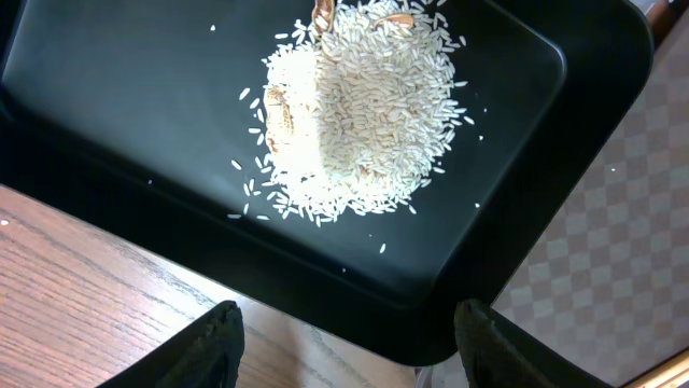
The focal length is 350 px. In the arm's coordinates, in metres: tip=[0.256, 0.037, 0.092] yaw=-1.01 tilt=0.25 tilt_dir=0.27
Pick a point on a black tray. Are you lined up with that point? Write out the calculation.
Black tray: at (125, 123)
Where the gripper would land: (332, 217)
Offset right in the image: about -0.106 m
Offset up in the image: about 0.050 m
Image right, in the arm's axes = (cos(yaw), sin(yaw)) = (cos(-1.01), sin(-1.01)) = (0.532, -0.847)
Image up, in the arm's axes = (-sin(yaw), cos(yaw)) = (0.847, 0.532)
Move = offset right * image right + offset up * image up = -0.106 * (0.532, -0.847) + 0.050 * (0.847, 0.532) = (-0.014, 0.116) m
Target = tip + move = (0.256, 0.037) + (-0.014, 0.116) = (0.242, 0.153) m
Distance to move = sqrt((-0.014)^2 + 0.116^2) = 0.117 m
Lined up (within 0.02 m)? 0.117 >= 0.02, so no
